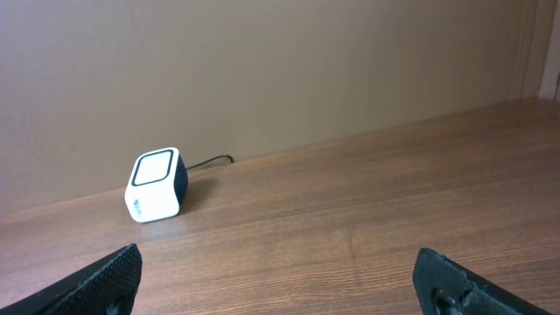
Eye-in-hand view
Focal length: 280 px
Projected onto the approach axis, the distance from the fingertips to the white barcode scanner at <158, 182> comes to 35.0 cm.
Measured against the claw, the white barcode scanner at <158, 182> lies left.
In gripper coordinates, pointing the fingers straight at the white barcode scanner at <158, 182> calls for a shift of 20.6 cm to the left and 17.1 cm down.
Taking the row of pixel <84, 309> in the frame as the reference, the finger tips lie above it.
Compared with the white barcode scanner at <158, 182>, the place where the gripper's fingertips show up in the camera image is lower.
